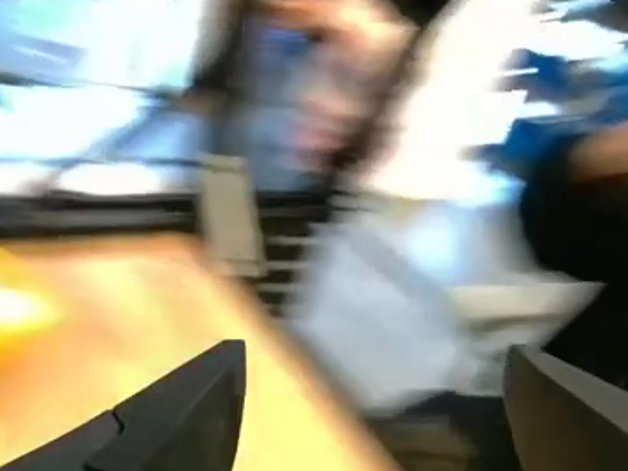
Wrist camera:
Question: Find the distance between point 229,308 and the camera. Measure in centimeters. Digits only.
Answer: 65.0

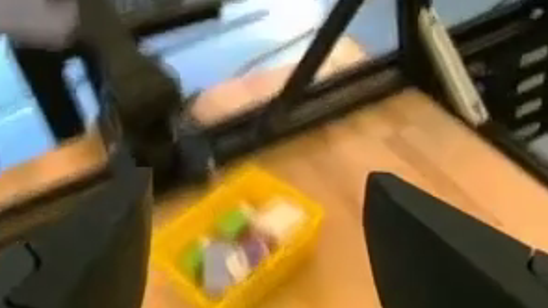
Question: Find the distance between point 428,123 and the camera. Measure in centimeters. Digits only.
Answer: 78.0

